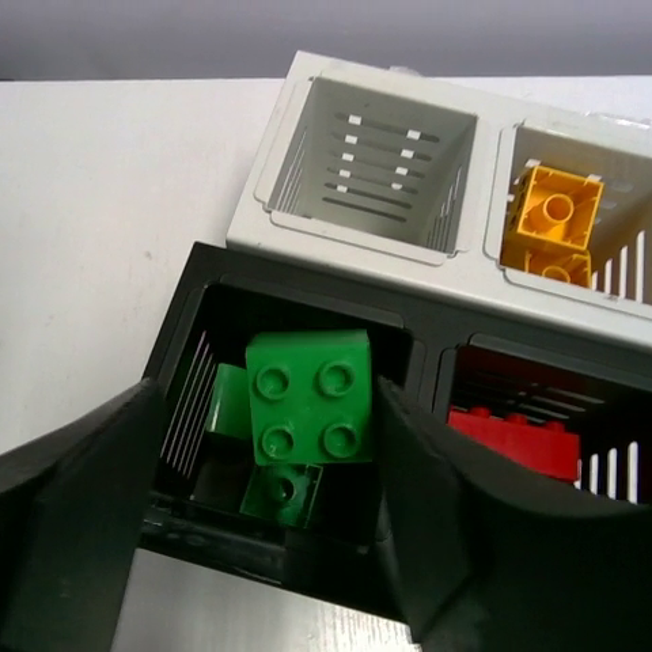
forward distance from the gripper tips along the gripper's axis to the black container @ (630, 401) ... 2.1 cm
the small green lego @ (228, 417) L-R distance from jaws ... left 2.1 cm
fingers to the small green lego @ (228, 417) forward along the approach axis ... 3.8 cm
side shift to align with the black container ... right 12.9 cm
